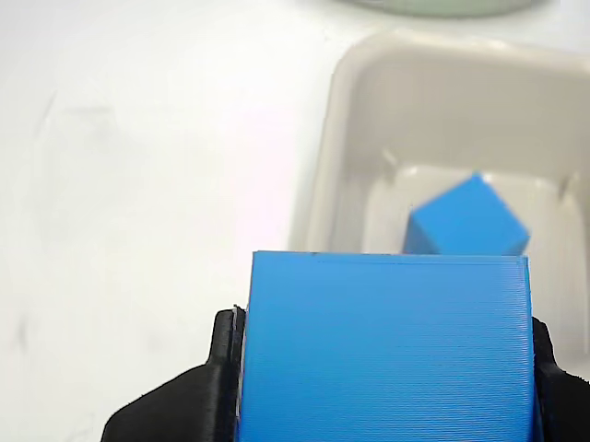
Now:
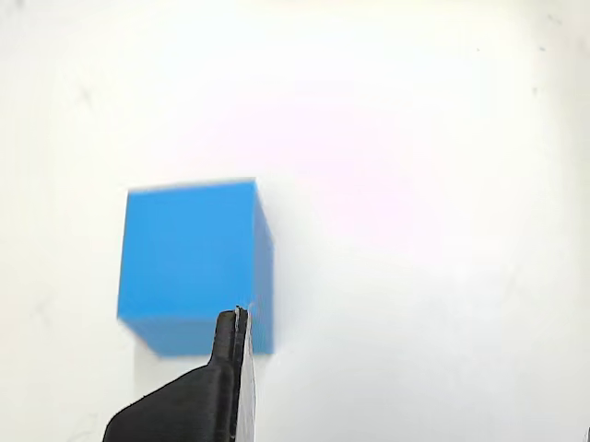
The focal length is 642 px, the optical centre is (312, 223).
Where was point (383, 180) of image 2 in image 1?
out of view
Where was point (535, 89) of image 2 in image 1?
out of view
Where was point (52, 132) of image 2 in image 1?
out of view
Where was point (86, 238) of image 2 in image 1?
out of view
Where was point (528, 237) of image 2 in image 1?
out of view
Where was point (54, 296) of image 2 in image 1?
out of view
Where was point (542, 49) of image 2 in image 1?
out of view
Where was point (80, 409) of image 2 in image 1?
out of view
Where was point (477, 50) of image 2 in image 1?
out of view
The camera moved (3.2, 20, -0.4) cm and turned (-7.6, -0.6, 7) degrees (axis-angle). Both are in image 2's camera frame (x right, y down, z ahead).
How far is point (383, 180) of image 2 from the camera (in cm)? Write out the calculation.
In image 1: out of view, so can't triangulate
Depth ≈ 26.8 cm
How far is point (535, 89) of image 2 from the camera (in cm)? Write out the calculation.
In image 1: out of view, so can't triangulate
Depth ≈ 28.0 cm
